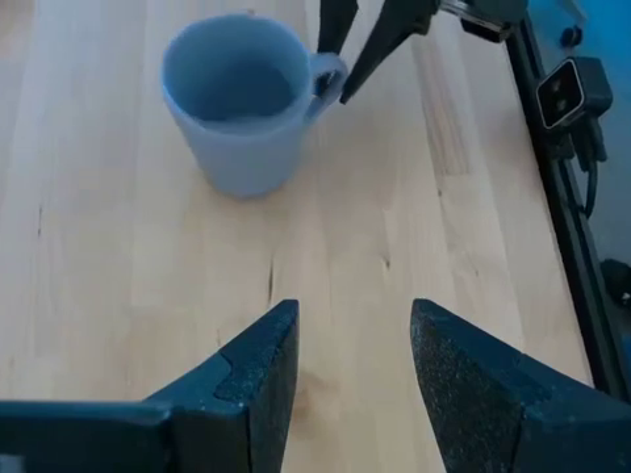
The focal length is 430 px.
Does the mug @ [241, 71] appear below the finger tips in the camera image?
No.

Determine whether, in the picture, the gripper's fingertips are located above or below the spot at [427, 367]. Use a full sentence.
In the picture, the gripper's fingertips are above the spot at [427, 367].

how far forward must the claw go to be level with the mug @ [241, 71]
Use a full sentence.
In the gripper's forward direction, the gap from the tips to the mug @ [241, 71] measures 217 mm.

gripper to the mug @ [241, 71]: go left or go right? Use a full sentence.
With the gripper as reference, the mug @ [241, 71] sits to the left.

